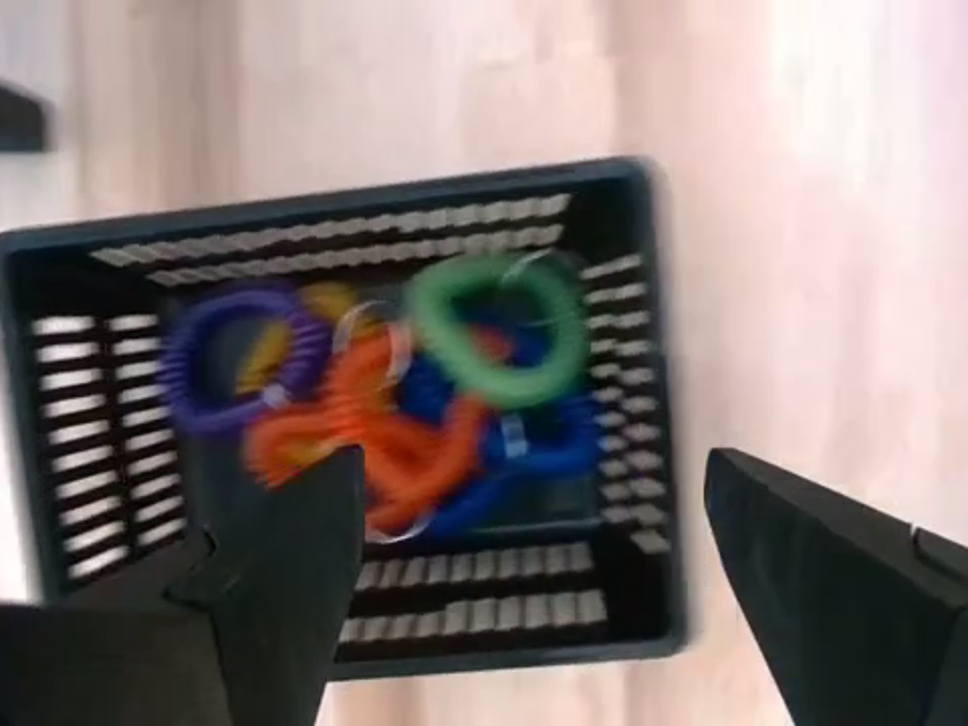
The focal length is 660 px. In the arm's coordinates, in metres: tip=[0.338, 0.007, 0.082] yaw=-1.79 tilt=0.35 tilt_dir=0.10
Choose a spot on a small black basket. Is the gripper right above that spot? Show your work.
Small black basket: at (628, 384)
Where the gripper would land: (551, 429)
Gap right in the picture ≈ 0.020 m
Gap up in the picture ≈ 0.015 m
Picture right, in the arm's axes = (cos(yaw), sin(yaw)) = (cos(-1.79), sin(-1.79)) = (-0.217, -0.976)
Picture up, in the arm's axes = (-sin(yaw), cos(yaw)) = (0.976, -0.217)
Move = gap right * picture right + gap up * picture up = 0.020 * (-0.217, -0.976) + 0.015 * (0.976, -0.217) = (0.010, -0.023) m
Goal = tip + move = (0.338, 0.007) + (0.010, -0.023) = (0.348, -0.016) m
Length of the move = sqrt(0.010^2 + (-0.023)^2) = 0.025 m
Lined up (within 0.02 m)? 0.025 >= 0.02, so no
